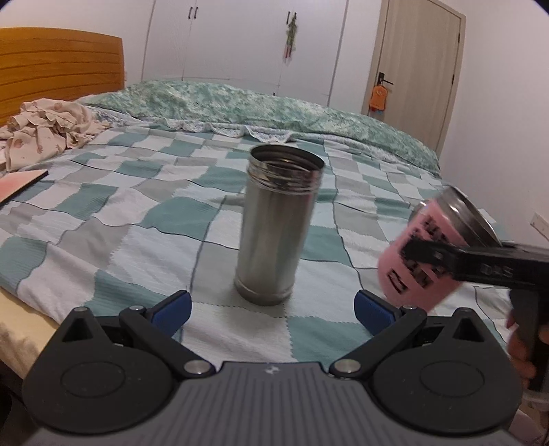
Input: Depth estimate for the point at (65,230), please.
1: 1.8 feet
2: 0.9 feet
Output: 2
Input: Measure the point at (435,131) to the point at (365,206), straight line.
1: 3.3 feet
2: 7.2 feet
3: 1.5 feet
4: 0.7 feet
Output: 2
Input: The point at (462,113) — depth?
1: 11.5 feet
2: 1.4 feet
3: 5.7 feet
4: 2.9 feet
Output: 3
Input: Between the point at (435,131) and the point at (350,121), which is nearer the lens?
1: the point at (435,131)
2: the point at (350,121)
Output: 2
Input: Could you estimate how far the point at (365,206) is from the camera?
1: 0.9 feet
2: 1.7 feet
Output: 2
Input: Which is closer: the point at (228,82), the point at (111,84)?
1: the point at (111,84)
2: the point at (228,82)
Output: 1
